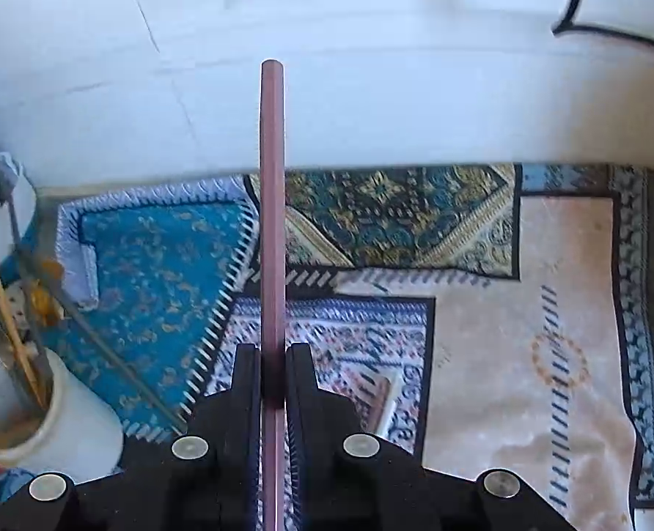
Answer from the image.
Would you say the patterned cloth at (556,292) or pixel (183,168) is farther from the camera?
pixel (183,168)
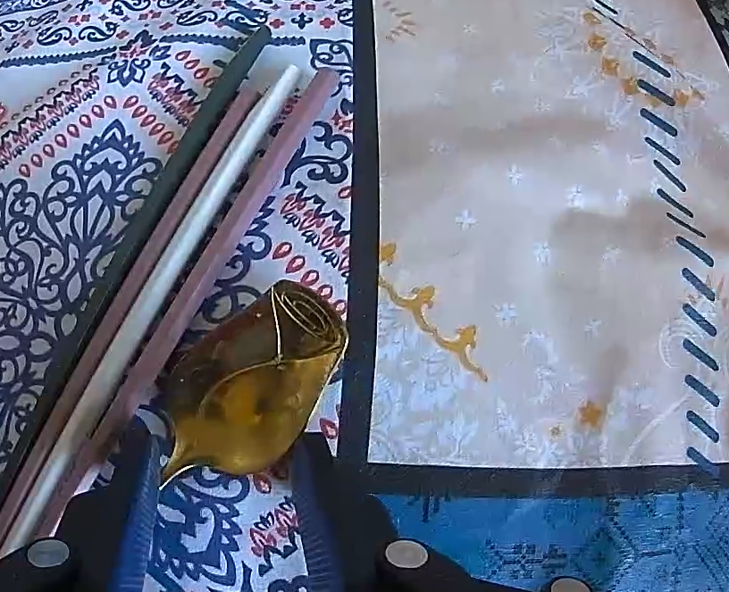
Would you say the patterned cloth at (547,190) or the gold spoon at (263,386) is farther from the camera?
patterned cloth
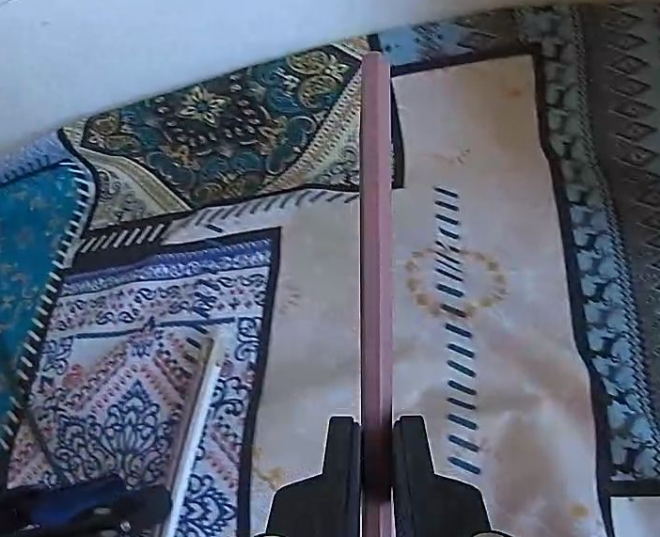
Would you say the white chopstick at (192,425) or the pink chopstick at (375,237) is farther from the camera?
white chopstick
